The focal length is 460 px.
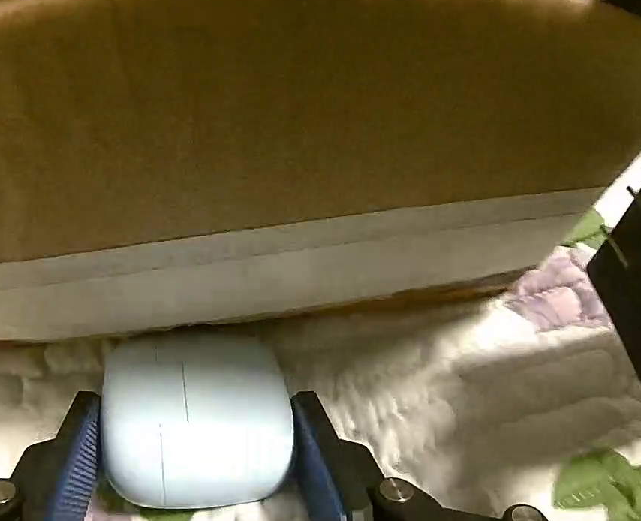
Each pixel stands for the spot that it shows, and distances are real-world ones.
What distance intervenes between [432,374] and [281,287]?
0.064 metres

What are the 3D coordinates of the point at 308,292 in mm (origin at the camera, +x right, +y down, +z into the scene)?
(-2, 6, 87)

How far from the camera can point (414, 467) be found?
0.108 m

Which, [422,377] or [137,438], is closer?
[137,438]

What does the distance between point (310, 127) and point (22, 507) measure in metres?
0.075

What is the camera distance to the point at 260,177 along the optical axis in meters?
0.057

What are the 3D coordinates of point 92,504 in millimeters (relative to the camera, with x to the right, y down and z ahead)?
(-53, 61, 93)

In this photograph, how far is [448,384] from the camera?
0.124 meters

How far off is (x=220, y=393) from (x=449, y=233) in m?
0.060

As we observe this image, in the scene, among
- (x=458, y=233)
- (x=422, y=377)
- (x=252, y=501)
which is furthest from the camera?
(x=422, y=377)

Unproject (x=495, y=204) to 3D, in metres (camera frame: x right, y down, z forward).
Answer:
(0.031, -0.010, 0.075)

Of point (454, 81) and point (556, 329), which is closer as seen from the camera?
point (454, 81)

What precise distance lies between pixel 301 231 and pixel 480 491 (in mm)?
85

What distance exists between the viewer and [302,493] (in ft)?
0.326

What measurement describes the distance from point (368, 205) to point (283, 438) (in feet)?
0.190

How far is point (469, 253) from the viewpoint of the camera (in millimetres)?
87

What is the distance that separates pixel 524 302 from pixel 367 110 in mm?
113

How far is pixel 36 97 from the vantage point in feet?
0.129

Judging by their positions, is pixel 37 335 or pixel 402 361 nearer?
pixel 37 335

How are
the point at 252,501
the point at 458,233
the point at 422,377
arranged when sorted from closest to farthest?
the point at 458,233 < the point at 252,501 < the point at 422,377

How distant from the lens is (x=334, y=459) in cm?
8.8

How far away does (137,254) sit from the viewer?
6.4cm

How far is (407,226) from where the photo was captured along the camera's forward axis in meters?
0.073
